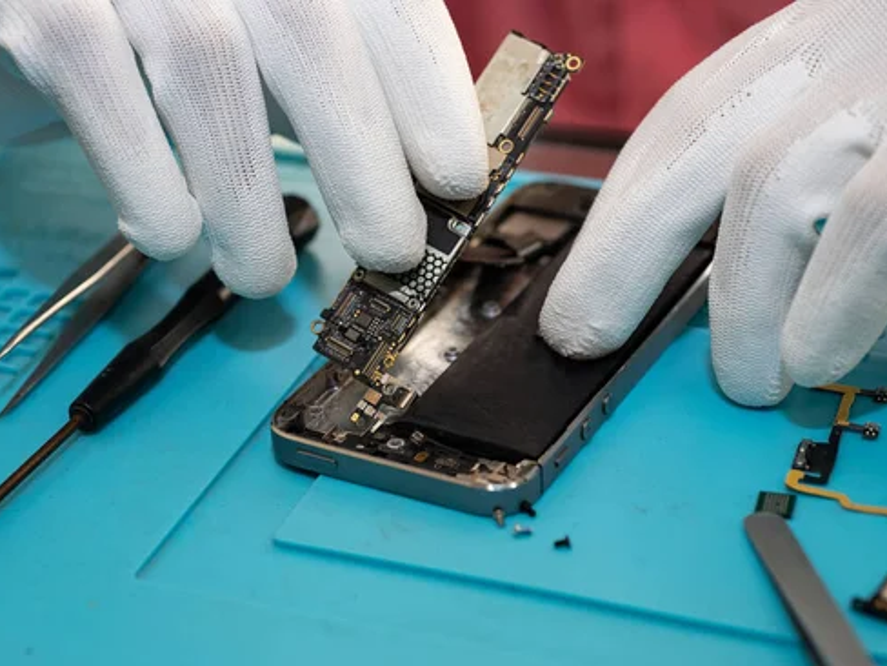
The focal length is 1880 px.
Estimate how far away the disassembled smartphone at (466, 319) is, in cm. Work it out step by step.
Edge pixels: (579, 57), (305, 471)
True span across the view ≈ 10.4 cm
Span in pixels = √((579 - 305)² + (471 - 57)²) = 496 px
Distance = focal length · true span / span in pixels = 1880 · 10.4 / 496 = 39.4 cm
